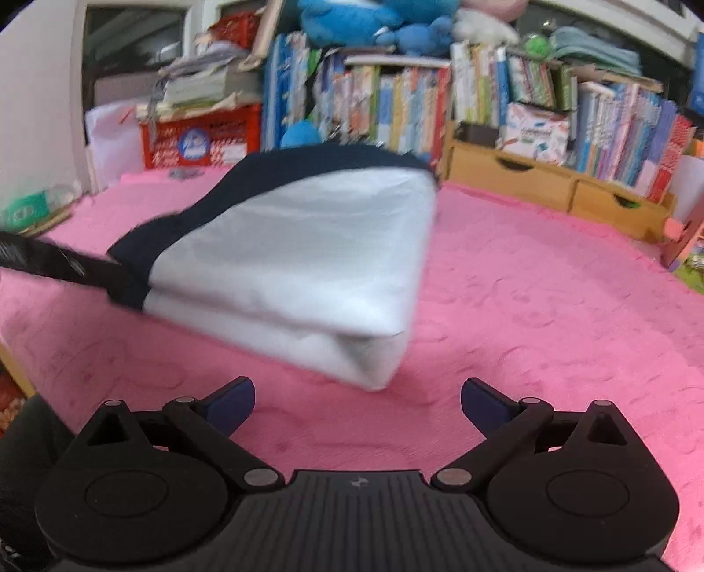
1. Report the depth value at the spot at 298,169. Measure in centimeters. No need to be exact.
31 centimeters
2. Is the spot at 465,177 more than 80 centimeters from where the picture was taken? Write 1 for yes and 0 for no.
0
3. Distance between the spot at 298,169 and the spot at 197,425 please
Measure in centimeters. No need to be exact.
29 centimeters
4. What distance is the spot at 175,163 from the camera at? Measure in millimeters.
655 millimeters
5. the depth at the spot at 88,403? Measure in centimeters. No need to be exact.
14 centimeters
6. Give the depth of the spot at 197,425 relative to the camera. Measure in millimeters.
73 millimeters
